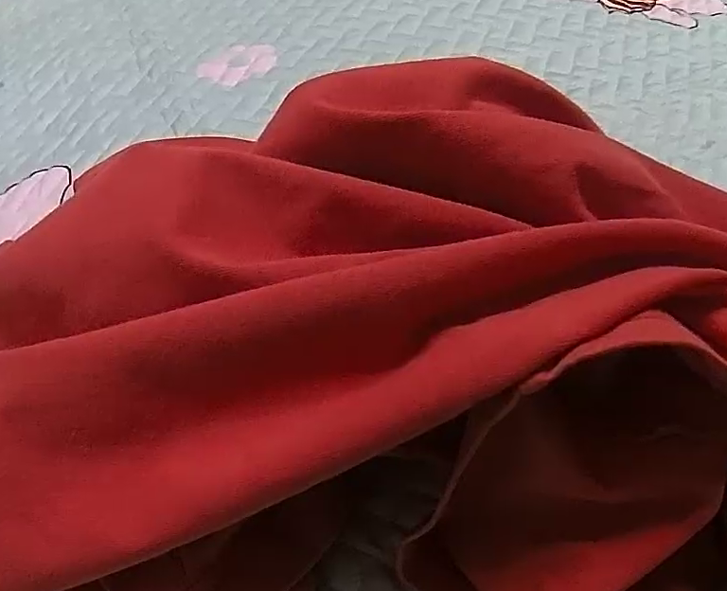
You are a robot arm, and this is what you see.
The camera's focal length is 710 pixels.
- nearer item, the spot at (586, 176) vs the spot at (233, 420): The spot at (233, 420).
- real distance the spot at (233, 420) to the spot at (22, 459): 2.4 inches.
- sensor-to-spot at (469, 534) distance: 8.0 inches.
- the spot at (586, 176) → the spot at (474, 455) length: 3.4 inches.
- distance camera to the spot at (286, 106): 8.2 inches.
